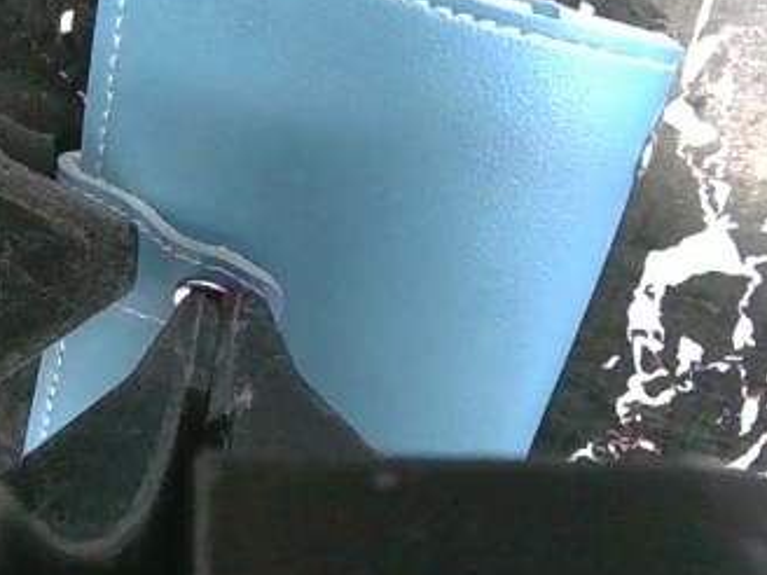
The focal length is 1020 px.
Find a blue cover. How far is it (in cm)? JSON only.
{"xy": [370, 122], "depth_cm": 13.8}
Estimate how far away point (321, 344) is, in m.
0.150
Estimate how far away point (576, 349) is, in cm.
16.1
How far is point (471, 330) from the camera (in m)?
0.144
